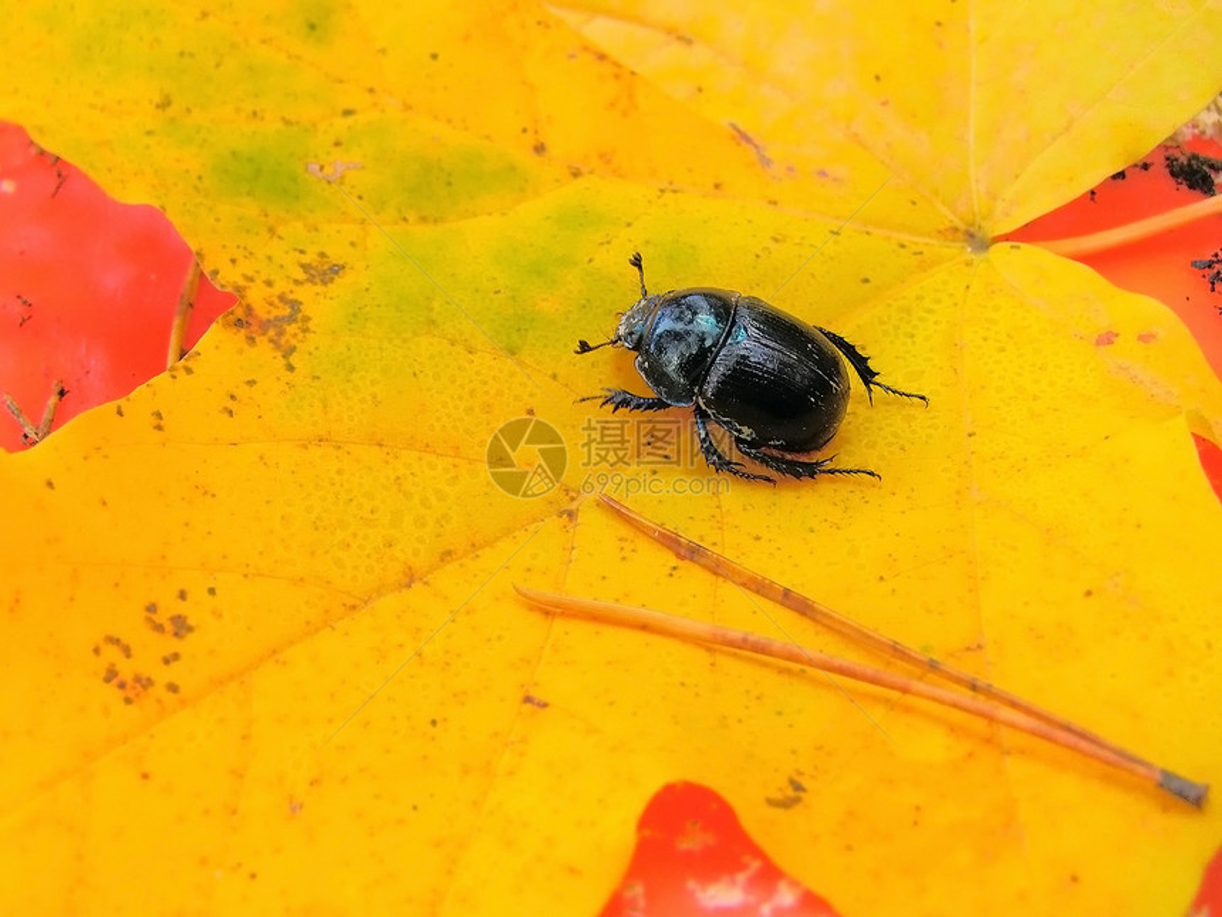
Input: Depth reading at the dried pine needle seen at <860, 674>? Spell it out.
Output: Eighty-three millimetres
Input: What's the distance between the spot at pixel <723, 131> and the black beetle seen at <742, 374>? Spell it out.
Output: Nineteen millimetres
Input: I'd like the distance from the camera to the black beetle seen at <742, 374>. Spell it out.
Output: One hundred five millimetres
Input: What's the camera depth reading for the spot at pixel <505, 10>? Spell it out.
Output: Ninety-five millimetres
Input: For the log: distance between the spot at pixel <505, 10> and the dried pine needle seen at <860, 674>? Spell it out.
Output: Fifty-one millimetres
Input: What's the spatial distance between the spot at pixel <145, 118> and the spot at pixel <1131, 555>? Spell it out.
Output: Seventy millimetres
